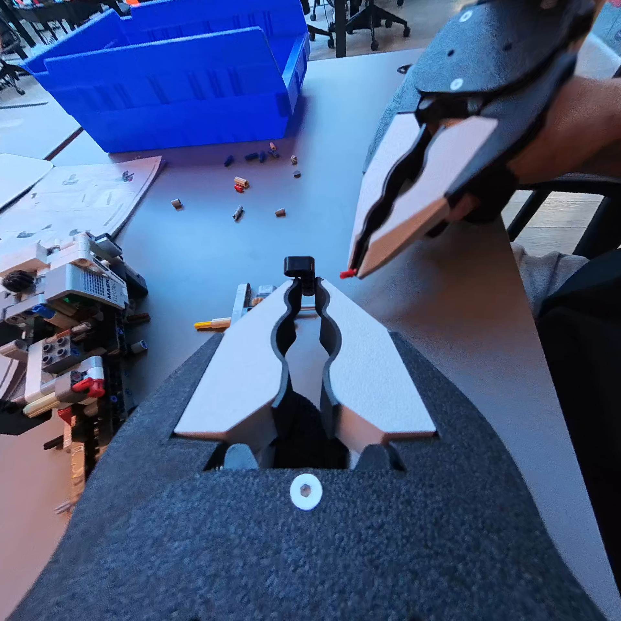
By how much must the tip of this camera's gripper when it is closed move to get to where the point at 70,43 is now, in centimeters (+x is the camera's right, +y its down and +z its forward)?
(-30.5, -32.5, 17.8)

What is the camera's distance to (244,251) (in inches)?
9.45

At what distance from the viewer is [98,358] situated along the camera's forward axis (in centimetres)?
15.7

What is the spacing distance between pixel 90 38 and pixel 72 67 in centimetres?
14.2

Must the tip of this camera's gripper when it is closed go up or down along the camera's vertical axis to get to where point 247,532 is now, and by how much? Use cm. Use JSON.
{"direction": "down", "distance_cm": 5.2}

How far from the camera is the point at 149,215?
0.943 ft

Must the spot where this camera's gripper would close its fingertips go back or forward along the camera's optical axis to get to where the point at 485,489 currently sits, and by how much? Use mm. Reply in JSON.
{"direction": "back", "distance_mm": 99}

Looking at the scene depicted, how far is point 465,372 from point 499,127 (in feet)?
0.429

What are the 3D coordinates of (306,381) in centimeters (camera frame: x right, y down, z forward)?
(-0.2, 4.7, 17.0)

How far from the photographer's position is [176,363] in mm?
190

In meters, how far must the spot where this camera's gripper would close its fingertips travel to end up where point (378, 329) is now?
0.064

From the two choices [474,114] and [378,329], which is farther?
[474,114]

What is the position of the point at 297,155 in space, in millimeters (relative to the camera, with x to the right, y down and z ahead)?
(-16, -185, 311)

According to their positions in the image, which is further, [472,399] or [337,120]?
[337,120]

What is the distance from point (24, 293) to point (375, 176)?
22.7cm

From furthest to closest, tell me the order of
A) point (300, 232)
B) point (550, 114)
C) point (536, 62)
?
point (300, 232) → point (550, 114) → point (536, 62)

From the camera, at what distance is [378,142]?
6.73 inches

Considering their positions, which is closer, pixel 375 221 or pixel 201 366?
pixel 201 366

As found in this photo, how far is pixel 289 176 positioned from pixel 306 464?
27.9 cm

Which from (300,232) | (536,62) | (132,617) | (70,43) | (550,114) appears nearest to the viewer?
(132,617)

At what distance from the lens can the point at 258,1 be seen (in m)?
0.362

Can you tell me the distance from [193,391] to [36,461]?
185mm

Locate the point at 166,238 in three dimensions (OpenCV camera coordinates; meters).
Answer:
(-0.146, -0.072, 0.264)

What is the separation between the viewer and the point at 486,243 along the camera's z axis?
209mm

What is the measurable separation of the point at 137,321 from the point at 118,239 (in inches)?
4.68

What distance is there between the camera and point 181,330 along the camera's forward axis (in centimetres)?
20.4

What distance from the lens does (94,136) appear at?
353 millimetres
